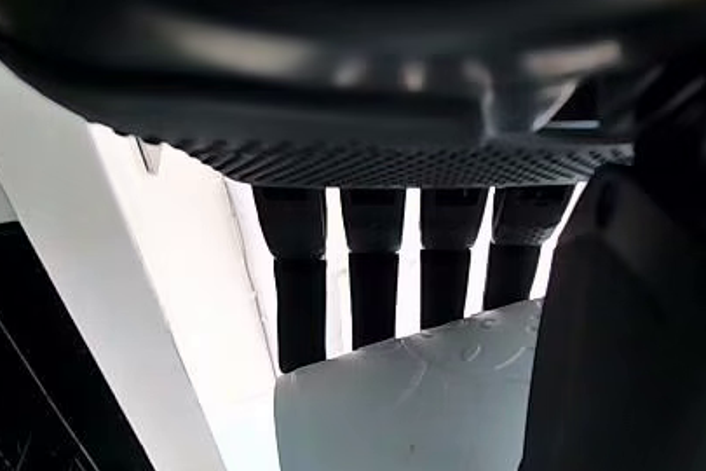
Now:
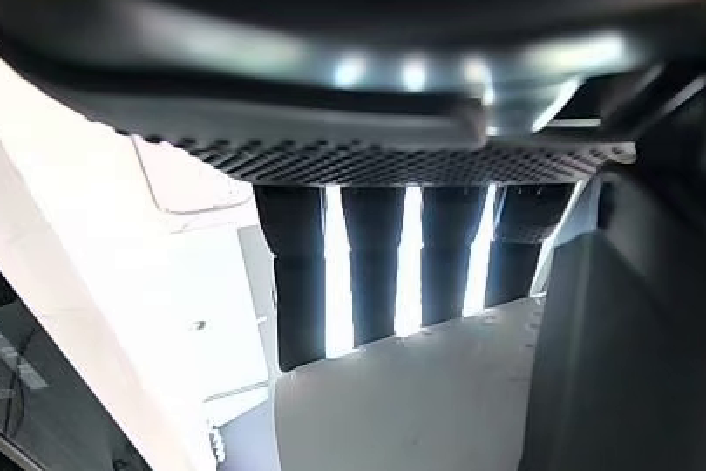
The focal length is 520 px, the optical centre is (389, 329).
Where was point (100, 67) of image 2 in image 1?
on the gripper
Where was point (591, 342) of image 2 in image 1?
on the gripper
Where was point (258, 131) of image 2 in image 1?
on the gripper
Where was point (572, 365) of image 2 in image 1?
on the gripper
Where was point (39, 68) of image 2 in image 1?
on the gripper
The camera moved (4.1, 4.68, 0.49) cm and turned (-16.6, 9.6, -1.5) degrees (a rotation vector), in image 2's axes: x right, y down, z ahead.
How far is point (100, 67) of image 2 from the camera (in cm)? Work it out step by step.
In image 1: it moves with the camera, so can't triangulate
Depth by eye ≈ 5.0 cm
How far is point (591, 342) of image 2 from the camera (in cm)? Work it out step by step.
In image 1: it moves with the camera, so can't triangulate
Depth by eye ≈ 5.8 cm
